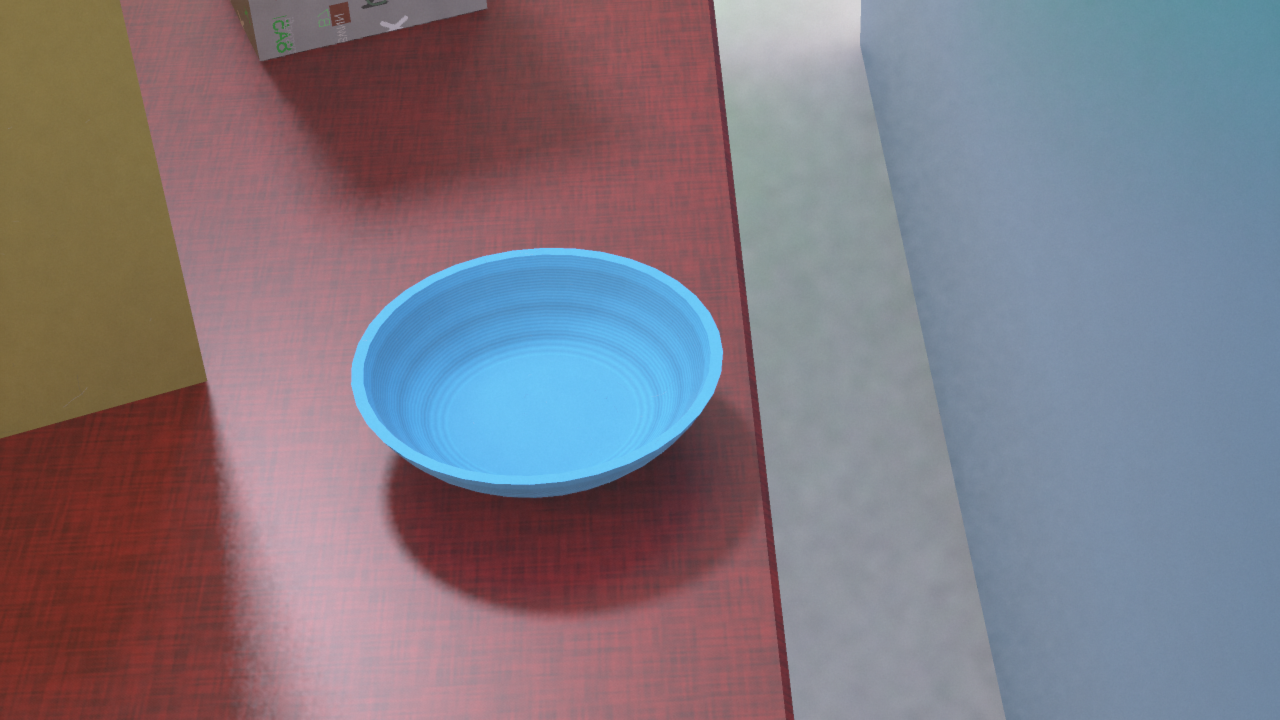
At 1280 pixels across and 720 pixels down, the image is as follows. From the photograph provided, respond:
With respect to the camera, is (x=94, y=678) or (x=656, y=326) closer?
(x=94, y=678)

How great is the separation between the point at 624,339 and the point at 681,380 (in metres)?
0.027

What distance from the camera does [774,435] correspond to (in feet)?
5.128

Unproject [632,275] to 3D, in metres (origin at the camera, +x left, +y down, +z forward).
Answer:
(0.002, -0.022, 0.536)

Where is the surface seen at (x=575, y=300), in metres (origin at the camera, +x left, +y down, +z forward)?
(0.017, -0.016, 0.542)

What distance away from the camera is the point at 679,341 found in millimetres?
524

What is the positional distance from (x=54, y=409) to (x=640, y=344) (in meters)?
0.153

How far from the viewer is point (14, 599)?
0.483 metres

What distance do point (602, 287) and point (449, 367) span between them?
0.046 metres

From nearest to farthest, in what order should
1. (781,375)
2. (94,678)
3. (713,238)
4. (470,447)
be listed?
1. (94,678)
2. (470,447)
3. (713,238)
4. (781,375)

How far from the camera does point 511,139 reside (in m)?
0.627

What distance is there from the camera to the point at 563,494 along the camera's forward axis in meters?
0.486

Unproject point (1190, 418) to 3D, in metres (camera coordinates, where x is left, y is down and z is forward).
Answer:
(-0.226, 0.024, 0.839)

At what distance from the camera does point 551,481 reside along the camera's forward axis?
473mm

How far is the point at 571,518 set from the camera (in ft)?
1.628

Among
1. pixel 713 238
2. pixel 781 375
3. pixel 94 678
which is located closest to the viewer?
pixel 94 678

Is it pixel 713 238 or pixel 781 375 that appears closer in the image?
pixel 713 238

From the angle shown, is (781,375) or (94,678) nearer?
(94,678)

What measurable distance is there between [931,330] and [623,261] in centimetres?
108.4

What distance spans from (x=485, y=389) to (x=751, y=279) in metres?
1.197

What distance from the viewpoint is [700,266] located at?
0.573 meters

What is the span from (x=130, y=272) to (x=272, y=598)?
0.095 m

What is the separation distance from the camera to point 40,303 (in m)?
0.509
